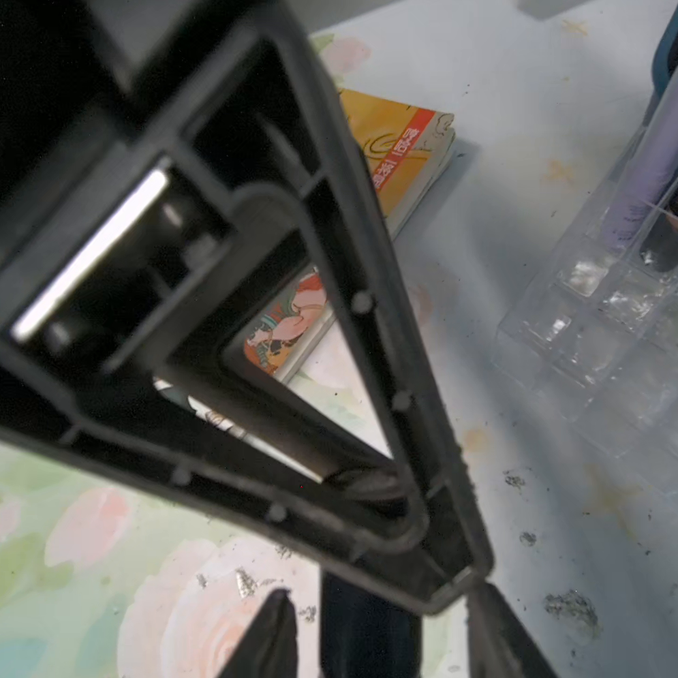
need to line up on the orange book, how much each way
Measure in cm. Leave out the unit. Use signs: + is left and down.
[-1.7, -6.8]
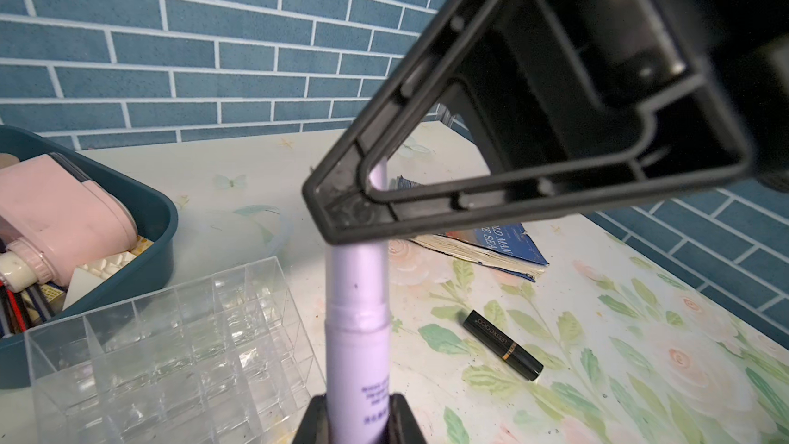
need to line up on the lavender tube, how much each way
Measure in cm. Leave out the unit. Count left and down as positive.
[-0.2, -2.8]
